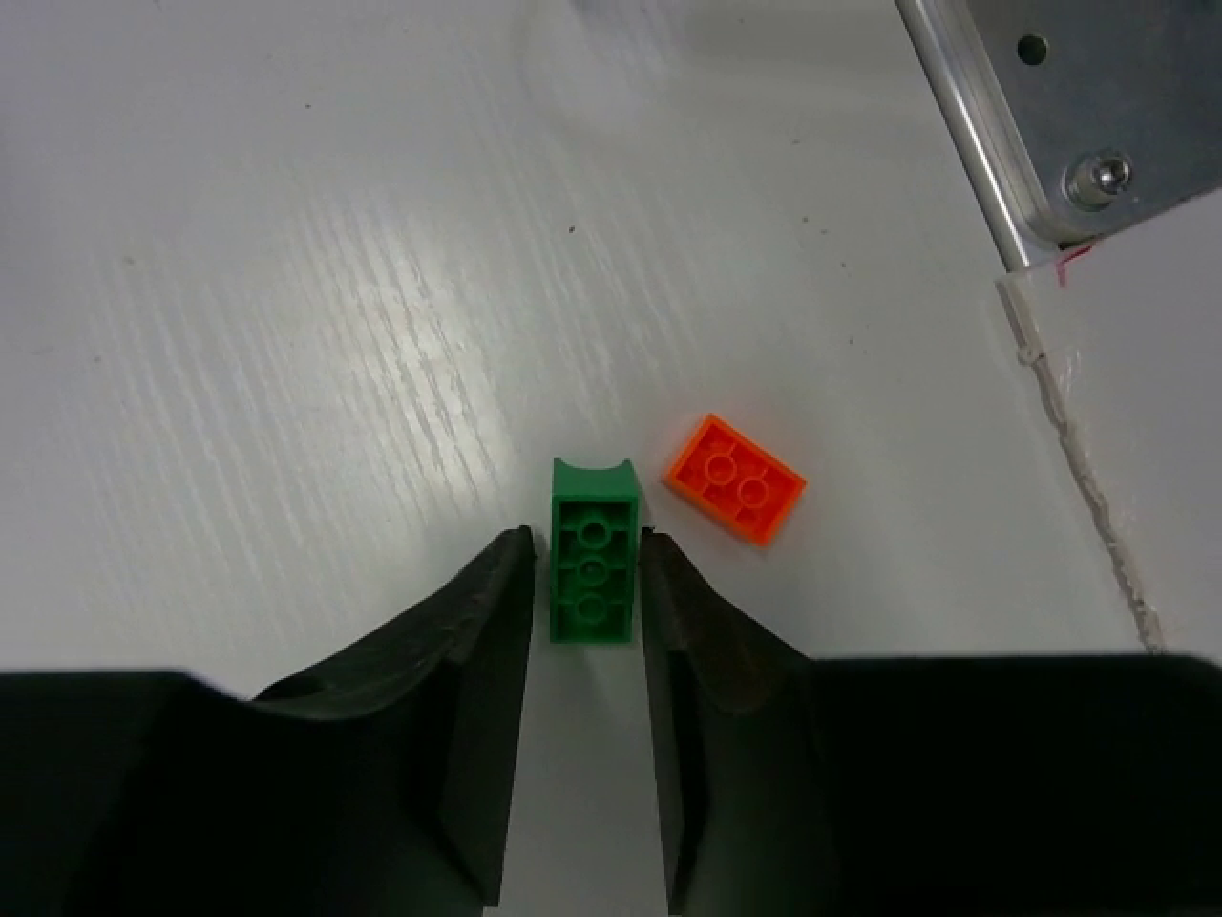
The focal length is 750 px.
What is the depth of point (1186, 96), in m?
0.155
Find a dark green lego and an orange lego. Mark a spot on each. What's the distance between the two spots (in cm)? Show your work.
Dark green lego: at (596, 533), depth: about 14.1 cm
Orange lego: at (722, 472), depth: about 15.0 cm
Gap in the image plane: about 2.7 cm
Depth gap = 15.0 - 14.1 = 0.9 cm
Straight-line distance = sqrt(gap in the image plane^2 + depth gap^2) = sqrt(2.7^2 + 0.9^2) = 2.8 cm
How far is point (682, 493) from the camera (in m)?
0.154
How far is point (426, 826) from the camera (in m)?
0.078
